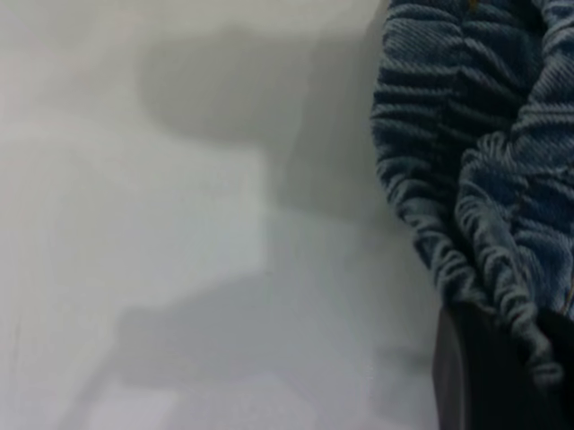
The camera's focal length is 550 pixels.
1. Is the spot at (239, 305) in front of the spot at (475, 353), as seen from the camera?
No
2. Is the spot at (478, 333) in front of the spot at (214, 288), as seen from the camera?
Yes
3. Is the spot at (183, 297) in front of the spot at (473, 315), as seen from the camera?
No
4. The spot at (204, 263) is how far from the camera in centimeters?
Roughly 16.7cm
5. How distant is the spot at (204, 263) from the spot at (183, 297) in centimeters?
Roughly 1.2cm
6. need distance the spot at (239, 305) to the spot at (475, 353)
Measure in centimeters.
Roughly 8.3cm
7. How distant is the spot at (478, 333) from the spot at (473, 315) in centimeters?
Roughly 0.9cm
